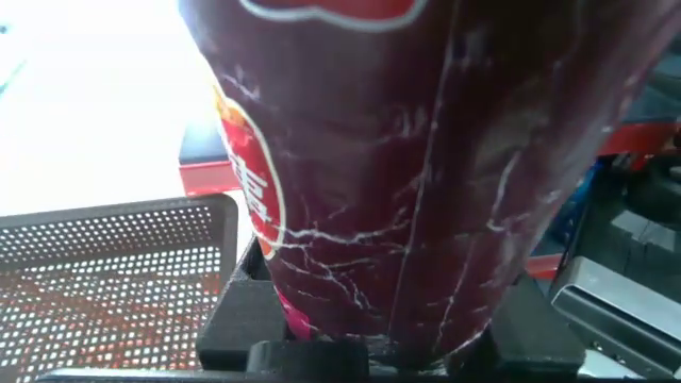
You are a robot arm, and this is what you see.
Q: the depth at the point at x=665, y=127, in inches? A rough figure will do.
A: 17
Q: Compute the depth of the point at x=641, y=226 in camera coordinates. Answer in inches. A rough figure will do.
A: 17
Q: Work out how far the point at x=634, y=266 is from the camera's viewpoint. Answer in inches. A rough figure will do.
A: 16
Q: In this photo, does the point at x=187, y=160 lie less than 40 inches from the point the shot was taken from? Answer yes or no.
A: yes
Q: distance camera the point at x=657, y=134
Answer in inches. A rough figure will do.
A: 17
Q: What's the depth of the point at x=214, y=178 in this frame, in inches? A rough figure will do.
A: 18
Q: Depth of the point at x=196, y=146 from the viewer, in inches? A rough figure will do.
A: 18
